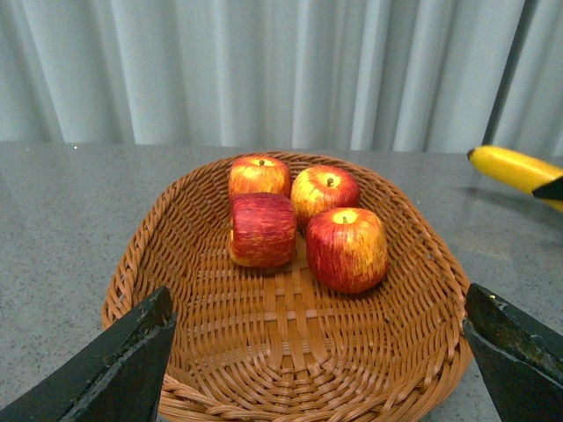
[request] closer to camera: the apples at pixel <345, 249> or the point at <556, 276>? Use a full sentence.
[reply] Between the point at <556, 276> and the apples at pixel <345, 249>, the nearer to the camera turns out to be the apples at pixel <345, 249>.
[request] is the point at <69, 61> closer than 55 inches to the camera
Return a boolean.
[reply] true
[request] How far into the scene is the point at <362, 374>, counting from the camera? Use a full sentence.
[reply] The range from the camera to the point at <362, 374> is 9.0 inches.
[request] Measure the straight-line distance from the apples at pixel <345, 249> to the point at <556, 276>. Use a full sentence.
[reply] The distance of the apples at pixel <345, 249> from the point at <556, 276> is about 9.5 inches.
[request] Now determine: the point at <119, 19> or the point at <429, 126>, which is farther from the camera? Use a full sentence.
[reply] Of the two, the point at <119, 19> and the point at <429, 126>, the farther is the point at <429, 126>.
[request] Along the viewing direction, how far away is the point at <277, 32>? Use a full sentence.
[reply] The point at <277, 32> has a depth from the camera of 23.2 inches.
